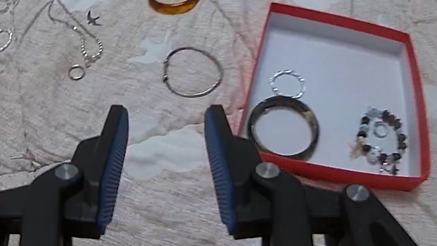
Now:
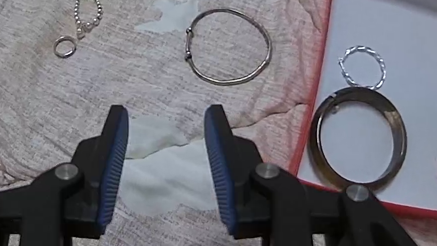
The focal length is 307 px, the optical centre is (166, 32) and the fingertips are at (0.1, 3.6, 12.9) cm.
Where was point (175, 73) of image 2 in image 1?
[156, 89]
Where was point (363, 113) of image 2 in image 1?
[286, 113]
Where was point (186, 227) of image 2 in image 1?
[169, 184]
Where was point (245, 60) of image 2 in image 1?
[204, 80]
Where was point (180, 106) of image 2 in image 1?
[161, 109]
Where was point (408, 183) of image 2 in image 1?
[323, 159]
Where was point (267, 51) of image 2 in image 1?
[219, 75]
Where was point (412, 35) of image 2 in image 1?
[329, 62]
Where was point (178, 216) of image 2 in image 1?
[163, 178]
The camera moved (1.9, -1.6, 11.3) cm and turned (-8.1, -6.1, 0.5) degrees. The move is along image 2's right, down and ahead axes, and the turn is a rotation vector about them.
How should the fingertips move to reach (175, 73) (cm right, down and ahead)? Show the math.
In image 1: (156, 89)
Lens distortion: small
Corrected for the turn = (156, 89) rotated by (8.1, 6.1, -0.5) degrees = (189, 45)
Shift in y = 45 - 73 = -28 px
Pixels from centre = 45 - 32 = 13 px
Depth = (focal length · move down - pixels from centre · move ahead) / shift = (307 · (-1.6) - 13 · 11.3) / (-28) = (-491.2 - 146.9) / (-28) = -638.1 / (-28) = 22.8 cm
Right of the camera = (x - centre x) · depth / focal length = (175 - 166) · 22.8 / 307 = 0.7 cm
Down from the camera = (y - centre y) · depth / focal length = (73 - 32) · 22.8 / 307 = 3.0 cm
Offset = (right, down, depth) - fingertips = (0.7, 3.0, 22.8) - (0.1, 3.6, 12.9) = (0.6, -0.6, 9.9) cm
Between the fingers? no
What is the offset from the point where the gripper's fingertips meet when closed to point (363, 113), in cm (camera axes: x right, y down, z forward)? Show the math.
In image 1: (286, 113)
Lens distortion: too large to triangulate
Depth by eye ≈ 18.1 cm
Right of the camera ≈ 14.1 cm
Down from the camera ≈ 5.7 cm
Offset = (right, down, depth) - fingertips = (14.1, 5.7, 18.1) - (0.1, 3.6, 12.9) = (14.0, 2.1, 5.2) cm
Between the fingers? no
